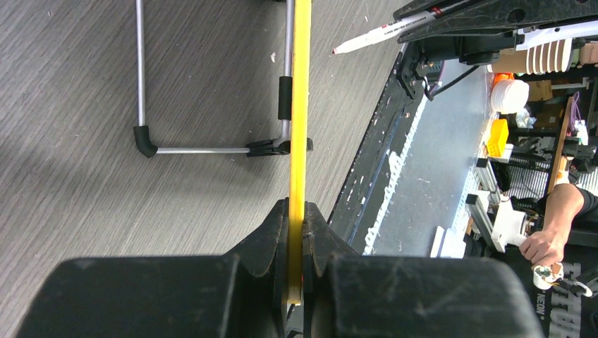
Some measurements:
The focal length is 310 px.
In a re-render with exponential distance fog, which would show weaker contrast, the yellow strip at (x=306, y=15) or the marker at (x=410, y=22)?
=> the marker
If the box drawn around the marker at (x=410, y=22) is expanded until it covers the yellow strip at (x=306, y=15) too, which vertical edge of the box stays where it was, the left or right one?
=> right
Counting pixel columns from the left edge, does the yellow strip at (x=306, y=15) sit in a lower-numbered column than the marker at (x=410, y=22)?
=> yes
